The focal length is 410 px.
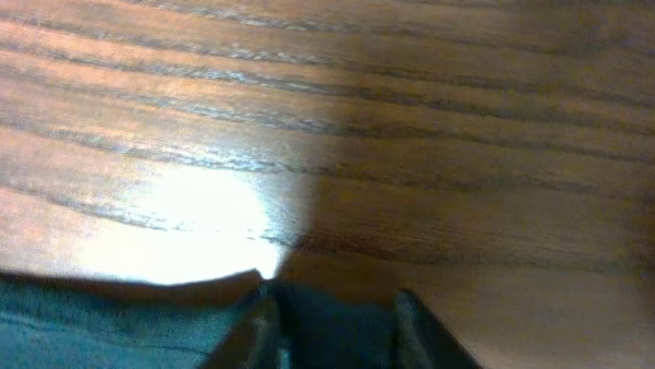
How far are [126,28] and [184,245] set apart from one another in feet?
0.169

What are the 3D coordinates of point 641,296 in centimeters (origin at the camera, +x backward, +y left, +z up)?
(-9.3, -7.2, -2.6)

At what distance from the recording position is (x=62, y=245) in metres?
0.103

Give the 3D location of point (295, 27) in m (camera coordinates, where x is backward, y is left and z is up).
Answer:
(-0.086, 0.007, 0.033)

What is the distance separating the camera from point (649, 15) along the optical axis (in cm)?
7.9

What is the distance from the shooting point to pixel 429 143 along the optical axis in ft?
0.293

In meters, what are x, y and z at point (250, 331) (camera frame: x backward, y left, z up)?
(-0.074, 0.014, -0.026)

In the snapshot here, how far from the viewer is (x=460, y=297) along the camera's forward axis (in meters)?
0.097

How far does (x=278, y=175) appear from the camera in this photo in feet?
0.308

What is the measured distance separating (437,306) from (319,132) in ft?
0.163

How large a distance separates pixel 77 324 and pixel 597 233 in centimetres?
12.7

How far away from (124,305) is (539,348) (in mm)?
103

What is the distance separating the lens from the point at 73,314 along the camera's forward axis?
0.344ft

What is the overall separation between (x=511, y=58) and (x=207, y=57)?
0.065 m

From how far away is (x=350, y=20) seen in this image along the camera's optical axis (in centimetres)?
8.5

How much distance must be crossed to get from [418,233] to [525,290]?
0.029 metres

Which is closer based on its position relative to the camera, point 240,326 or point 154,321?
point 240,326

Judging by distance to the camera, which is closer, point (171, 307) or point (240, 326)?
point (240, 326)

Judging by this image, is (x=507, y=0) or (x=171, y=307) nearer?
(x=507, y=0)

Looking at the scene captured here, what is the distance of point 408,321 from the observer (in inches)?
3.09

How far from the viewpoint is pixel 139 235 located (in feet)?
0.331
